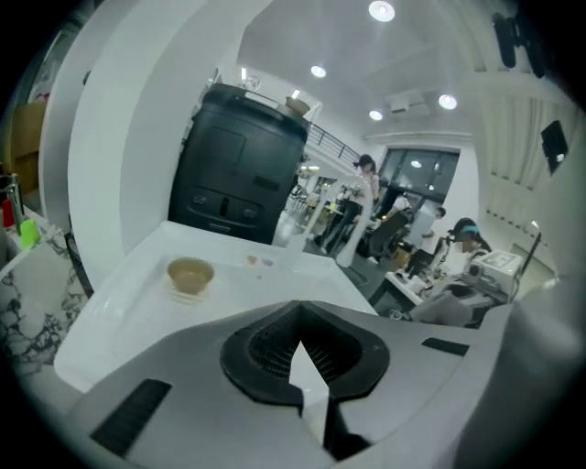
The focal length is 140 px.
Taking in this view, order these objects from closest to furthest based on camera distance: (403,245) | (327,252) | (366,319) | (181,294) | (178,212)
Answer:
(366,319)
(181,294)
(178,212)
(327,252)
(403,245)

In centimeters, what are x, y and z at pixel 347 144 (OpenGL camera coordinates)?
(206.3, 357.4, -483.8)

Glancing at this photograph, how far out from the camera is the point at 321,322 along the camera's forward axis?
0.081m

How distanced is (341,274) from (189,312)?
0.542m

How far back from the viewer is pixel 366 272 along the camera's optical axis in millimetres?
2077

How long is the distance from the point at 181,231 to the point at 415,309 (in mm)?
1310

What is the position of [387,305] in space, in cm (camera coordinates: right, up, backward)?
(77.4, -61.0, -97.3)

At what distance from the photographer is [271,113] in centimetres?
42.8

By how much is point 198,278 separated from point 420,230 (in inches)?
197.64

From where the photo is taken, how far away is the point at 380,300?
36.39 inches

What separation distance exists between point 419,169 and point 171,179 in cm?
587.7

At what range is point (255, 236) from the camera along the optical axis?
68.3 centimetres

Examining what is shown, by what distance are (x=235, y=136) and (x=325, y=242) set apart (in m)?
1.922

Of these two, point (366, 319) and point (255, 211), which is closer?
point (366, 319)

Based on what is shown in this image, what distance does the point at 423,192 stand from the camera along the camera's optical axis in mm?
3414

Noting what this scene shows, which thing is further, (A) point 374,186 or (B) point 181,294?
(A) point 374,186

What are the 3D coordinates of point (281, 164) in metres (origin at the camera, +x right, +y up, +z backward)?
(-0.064, 0.306, -0.578)

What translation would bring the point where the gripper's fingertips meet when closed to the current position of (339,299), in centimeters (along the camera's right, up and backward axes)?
(14.8, -18.5, -35.4)

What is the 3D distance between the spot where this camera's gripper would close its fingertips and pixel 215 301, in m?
0.292

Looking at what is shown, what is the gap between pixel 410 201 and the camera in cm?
385.0

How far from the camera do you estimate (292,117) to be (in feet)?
1.473

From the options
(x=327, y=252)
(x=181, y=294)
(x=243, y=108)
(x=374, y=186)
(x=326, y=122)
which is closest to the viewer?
(x=181, y=294)

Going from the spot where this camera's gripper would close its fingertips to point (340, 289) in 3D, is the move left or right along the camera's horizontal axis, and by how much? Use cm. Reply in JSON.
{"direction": "right", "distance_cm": 15.9}

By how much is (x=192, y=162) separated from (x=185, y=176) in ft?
0.215

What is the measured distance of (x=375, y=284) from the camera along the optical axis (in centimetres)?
183.9

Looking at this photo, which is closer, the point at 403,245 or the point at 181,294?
the point at 181,294

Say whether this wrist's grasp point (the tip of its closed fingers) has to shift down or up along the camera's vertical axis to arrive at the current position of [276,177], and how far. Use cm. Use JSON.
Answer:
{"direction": "up", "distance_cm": 30.5}
